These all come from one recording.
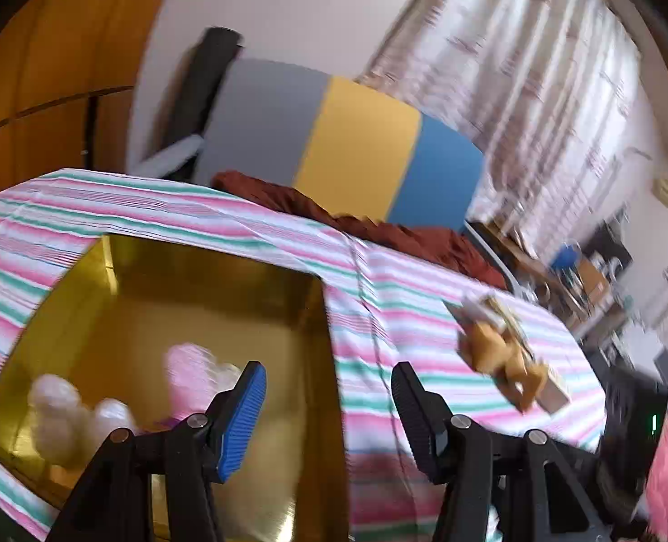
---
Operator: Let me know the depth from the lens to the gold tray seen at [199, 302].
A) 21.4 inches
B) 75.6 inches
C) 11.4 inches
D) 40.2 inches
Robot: C
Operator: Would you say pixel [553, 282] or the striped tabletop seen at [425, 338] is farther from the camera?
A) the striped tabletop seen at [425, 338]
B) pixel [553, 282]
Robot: B
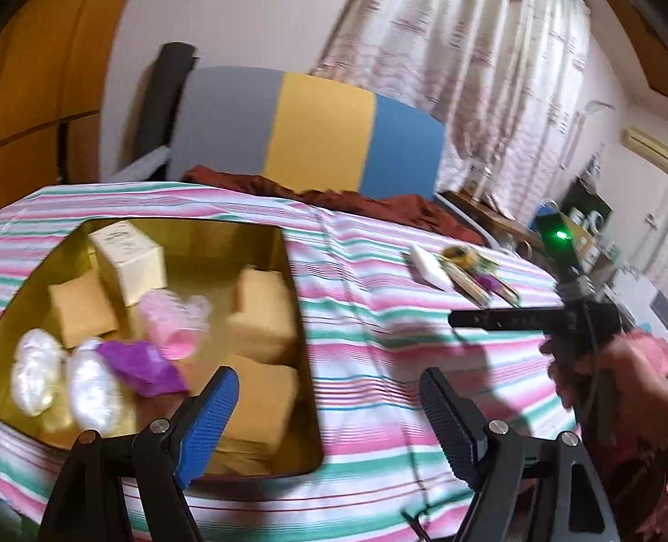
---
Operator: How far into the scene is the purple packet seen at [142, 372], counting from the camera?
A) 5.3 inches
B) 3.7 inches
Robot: A
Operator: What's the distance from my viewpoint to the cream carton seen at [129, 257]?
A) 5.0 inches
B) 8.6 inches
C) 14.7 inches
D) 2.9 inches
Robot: B
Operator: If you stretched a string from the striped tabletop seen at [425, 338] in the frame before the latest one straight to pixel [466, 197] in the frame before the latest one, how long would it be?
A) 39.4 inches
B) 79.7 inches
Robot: A
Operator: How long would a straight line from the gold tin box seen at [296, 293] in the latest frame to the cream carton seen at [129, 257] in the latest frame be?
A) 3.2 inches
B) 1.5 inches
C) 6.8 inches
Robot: C
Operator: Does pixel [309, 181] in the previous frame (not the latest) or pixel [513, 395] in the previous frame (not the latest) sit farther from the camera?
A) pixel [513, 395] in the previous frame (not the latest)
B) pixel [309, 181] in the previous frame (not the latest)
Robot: B
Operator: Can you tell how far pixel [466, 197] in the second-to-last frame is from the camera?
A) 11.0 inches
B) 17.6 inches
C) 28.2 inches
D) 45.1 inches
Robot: D
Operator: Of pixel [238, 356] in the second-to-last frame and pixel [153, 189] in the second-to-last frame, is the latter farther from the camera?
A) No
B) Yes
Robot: B
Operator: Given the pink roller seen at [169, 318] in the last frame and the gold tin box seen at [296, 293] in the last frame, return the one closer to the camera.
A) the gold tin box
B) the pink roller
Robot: B
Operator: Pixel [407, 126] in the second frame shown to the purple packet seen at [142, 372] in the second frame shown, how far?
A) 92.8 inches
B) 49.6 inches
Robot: B
